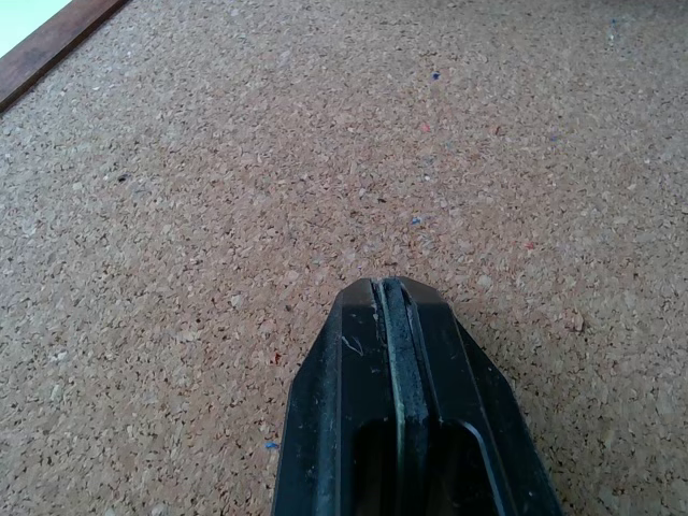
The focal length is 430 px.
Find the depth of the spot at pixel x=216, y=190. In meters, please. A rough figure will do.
It's 0.13 m away.
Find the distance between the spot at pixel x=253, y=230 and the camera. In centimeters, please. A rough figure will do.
About 12 cm.
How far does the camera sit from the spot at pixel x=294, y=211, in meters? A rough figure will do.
Around 0.12 m.
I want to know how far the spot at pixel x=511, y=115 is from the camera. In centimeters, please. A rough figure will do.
I'd say 14 cm.
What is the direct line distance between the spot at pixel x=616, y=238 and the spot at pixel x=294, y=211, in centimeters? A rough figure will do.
The distance is about 9 cm.
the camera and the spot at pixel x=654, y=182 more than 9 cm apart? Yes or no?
yes
